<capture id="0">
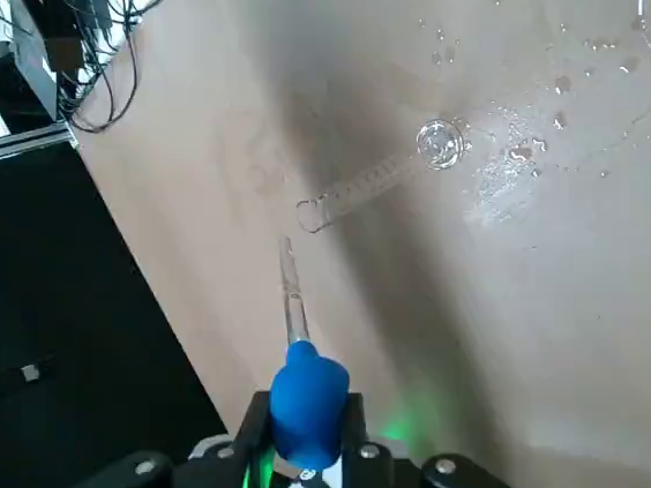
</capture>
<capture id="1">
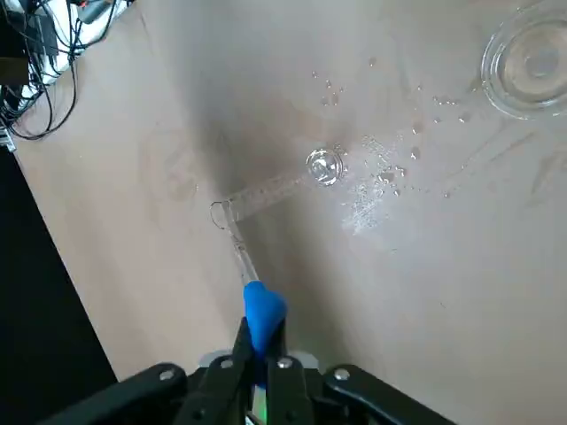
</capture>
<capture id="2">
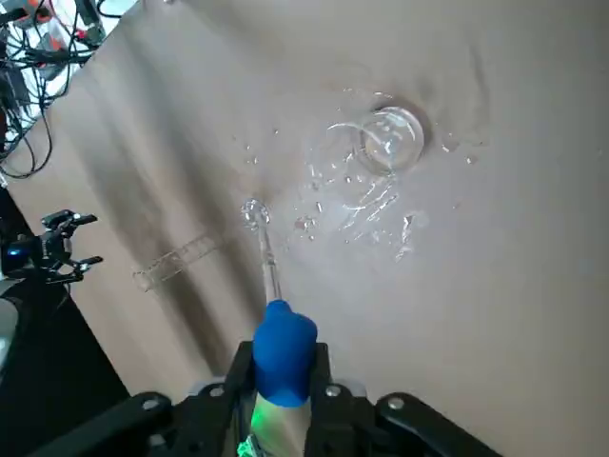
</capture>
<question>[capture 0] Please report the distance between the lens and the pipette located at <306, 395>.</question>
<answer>approximately 13.5 cm</answer>
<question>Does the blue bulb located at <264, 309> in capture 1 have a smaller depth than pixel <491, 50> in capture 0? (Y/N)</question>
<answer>Y</answer>
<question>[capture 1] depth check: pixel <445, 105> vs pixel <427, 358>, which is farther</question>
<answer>pixel <427, 358></answer>
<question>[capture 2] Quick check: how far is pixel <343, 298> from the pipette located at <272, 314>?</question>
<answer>approximately 48.4 cm</answer>
